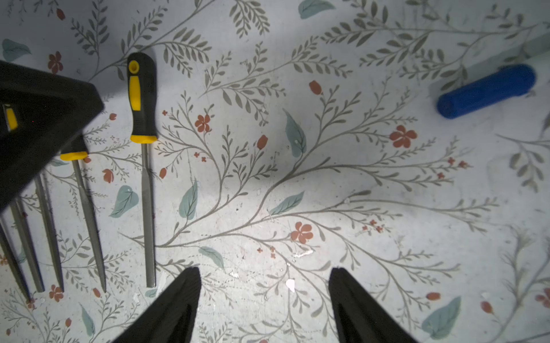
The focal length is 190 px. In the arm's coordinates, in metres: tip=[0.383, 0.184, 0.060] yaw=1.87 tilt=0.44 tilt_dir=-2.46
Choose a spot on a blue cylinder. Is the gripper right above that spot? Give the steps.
Blue cylinder: at (485, 90)
Going straight down, the gripper lands at: (279, 235)
Gap right in the picture ~ 0.115 m
Gap up in the picture ~ 0.092 m
Picture right, in the arm's axes = (cos(yaw), sin(yaw)) = (cos(1.87), sin(1.87)) = (-0.295, 0.956)
Picture up, in the arm's axes = (-sin(yaw), cos(yaw)) = (-0.956, -0.295)
Move = gap right * picture right + gap up * picture up = 0.115 * (-0.295, 0.956) + 0.092 * (-0.956, -0.295) = (-0.122, 0.083) m
New position = tip + move = (0.383, 0.184) + (-0.122, 0.083) = (0.261, 0.267) m
Length of the move = sqrt((-0.122)**2 + 0.083**2) = 0.148 m
Lined up (within 0.02 m)? 0.148 >= 0.02, so no
